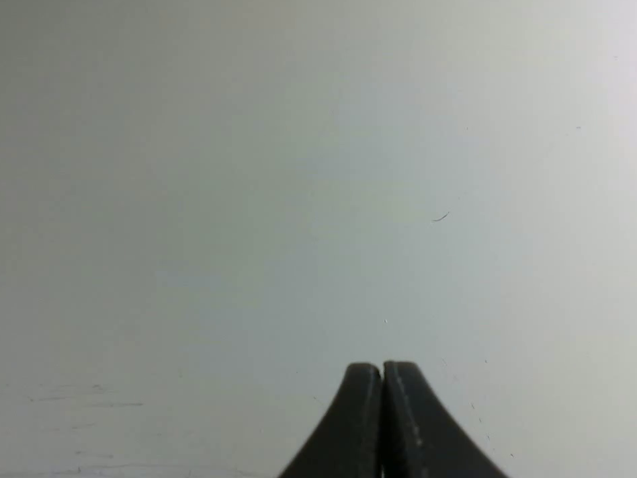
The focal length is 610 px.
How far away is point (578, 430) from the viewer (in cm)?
72.7

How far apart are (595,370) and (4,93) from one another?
0.928 m

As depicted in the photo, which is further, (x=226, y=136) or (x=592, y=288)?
(x=226, y=136)

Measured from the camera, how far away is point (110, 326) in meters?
0.962

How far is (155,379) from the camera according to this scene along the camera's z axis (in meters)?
0.950

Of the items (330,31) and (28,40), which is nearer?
(330,31)

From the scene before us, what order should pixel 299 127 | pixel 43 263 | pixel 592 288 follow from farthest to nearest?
pixel 43 263 > pixel 299 127 > pixel 592 288

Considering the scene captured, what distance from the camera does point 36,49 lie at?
0.951 metres

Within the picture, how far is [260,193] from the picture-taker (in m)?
0.855

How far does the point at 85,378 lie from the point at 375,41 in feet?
2.235

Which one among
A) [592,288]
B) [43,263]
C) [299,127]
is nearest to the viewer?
[592,288]

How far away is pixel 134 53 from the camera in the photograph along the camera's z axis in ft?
2.970

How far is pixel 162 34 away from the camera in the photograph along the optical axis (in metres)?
0.893

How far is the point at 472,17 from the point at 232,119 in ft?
1.143

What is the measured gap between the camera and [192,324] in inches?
35.98

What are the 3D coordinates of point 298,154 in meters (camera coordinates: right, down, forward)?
(-0.027, -0.114, 0.834)

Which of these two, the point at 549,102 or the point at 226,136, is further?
the point at 226,136

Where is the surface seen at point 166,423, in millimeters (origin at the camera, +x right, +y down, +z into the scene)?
(-232, 283, 950)

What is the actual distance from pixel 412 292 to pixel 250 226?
24.5cm

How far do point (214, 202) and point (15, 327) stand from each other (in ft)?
1.333

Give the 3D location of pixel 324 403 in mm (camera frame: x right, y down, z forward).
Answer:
(9, 231, 854)

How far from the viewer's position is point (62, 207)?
3.125ft

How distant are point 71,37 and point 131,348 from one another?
0.469 metres
